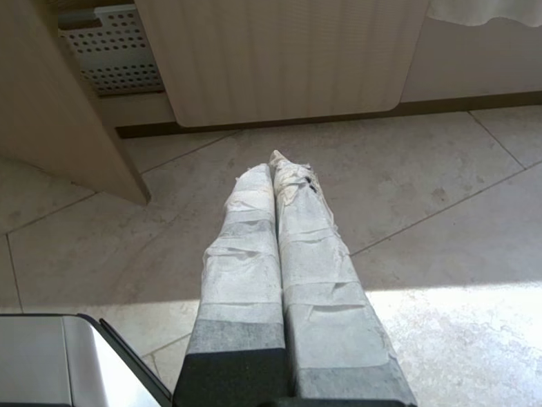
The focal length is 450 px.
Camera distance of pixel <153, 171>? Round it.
about 88 cm

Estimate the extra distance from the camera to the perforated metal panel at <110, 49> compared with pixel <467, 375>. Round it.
about 10 cm

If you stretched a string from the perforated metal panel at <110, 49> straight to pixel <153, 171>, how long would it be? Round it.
about 24 cm

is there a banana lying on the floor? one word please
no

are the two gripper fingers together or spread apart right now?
they're together, with hardly any gap between them.

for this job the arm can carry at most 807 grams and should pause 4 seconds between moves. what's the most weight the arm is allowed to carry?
it can carry at most 807 grams.

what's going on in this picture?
two gripper fingers wrapped in whitish tape point out over a pale tiled floor toward light wood-look panels, with a white holed basket-like thing at the upper left and sunlight on the floor at the right.

